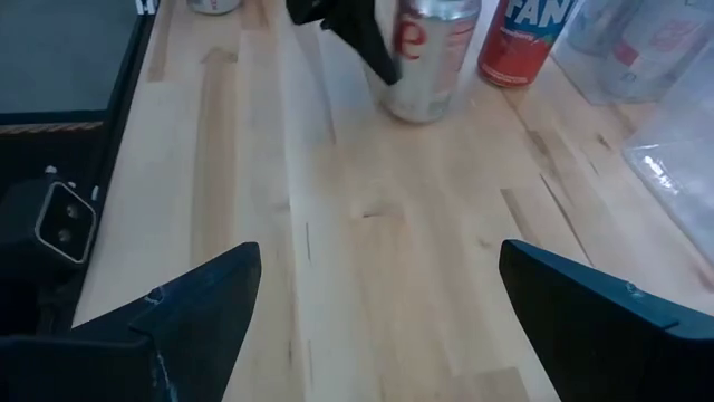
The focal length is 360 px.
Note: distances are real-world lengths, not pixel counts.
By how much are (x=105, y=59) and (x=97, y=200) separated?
1.58 metres

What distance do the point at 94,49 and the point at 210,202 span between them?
159.5 cm

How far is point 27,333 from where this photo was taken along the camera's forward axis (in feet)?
0.73

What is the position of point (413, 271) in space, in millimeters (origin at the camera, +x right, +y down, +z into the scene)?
(43, 51, 262)

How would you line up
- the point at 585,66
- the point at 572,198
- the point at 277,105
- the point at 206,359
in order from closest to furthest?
the point at 206,359, the point at 572,198, the point at 277,105, the point at 585,66

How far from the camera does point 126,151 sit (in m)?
0.31

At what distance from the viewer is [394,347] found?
0.23 m

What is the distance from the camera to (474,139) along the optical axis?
344 millimetres

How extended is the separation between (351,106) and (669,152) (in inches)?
12.32

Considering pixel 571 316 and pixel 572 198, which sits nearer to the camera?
pixel 571 316

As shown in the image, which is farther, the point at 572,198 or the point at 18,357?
the point at 572,198

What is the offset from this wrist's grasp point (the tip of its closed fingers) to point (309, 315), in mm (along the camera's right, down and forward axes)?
(-40, 57, 131)

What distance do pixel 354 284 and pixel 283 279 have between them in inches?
1.93

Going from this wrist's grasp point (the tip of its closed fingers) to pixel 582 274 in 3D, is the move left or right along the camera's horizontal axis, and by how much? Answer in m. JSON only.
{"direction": "right", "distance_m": 0.043}

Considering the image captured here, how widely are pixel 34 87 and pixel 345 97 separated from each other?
73.51 inches

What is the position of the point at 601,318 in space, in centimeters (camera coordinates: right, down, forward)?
(5.1, 2.4, 7.4)

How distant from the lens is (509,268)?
113mm

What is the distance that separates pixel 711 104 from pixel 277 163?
390 mm

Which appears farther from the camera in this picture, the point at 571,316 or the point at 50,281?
the point at 50,281

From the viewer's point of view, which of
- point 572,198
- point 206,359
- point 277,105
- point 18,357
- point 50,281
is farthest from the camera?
point 277,105

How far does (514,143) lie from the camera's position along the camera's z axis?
34.4 cm

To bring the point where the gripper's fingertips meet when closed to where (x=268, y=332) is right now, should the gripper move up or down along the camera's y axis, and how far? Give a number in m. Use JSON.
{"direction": "down", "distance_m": 0.066}

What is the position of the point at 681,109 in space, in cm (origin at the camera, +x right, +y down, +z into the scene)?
(32.4, -8.9, 35.6)

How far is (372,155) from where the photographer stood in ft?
1.06

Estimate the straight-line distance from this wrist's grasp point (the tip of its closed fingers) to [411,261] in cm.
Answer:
16.3

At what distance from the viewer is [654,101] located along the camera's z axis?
1.285ft

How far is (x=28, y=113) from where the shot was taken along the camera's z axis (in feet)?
4.90
